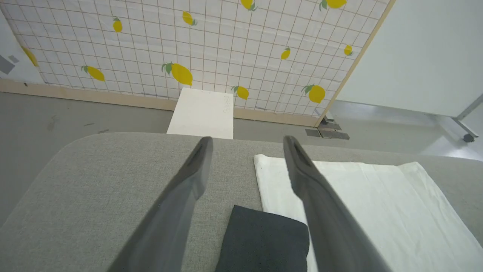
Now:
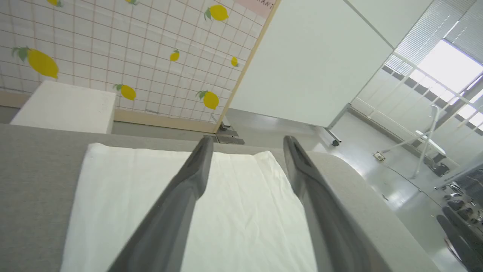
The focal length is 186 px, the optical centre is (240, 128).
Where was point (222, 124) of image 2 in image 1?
[325, 118]
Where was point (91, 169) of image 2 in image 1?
[264, 180]
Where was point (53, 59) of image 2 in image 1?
[188, 70]
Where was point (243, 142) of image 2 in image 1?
[347, 136]
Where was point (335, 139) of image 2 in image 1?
[468, 133]
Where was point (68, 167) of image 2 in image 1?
[248, 178]
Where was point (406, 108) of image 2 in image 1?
out of view
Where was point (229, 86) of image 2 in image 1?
[338, 78]
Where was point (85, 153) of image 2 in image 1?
[255, 165]
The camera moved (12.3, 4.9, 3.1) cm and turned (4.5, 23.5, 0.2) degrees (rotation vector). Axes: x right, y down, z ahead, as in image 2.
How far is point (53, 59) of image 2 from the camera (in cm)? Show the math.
Same point in image 1: (188, 70)
Lens distortion: too large to triangulate
Estimated depth: about 57.8 cm
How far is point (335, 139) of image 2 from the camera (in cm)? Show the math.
Same point in image 1: (468, 133)
Lens distortion: too large to triangulate
Estimated depth: about 169.4 cm
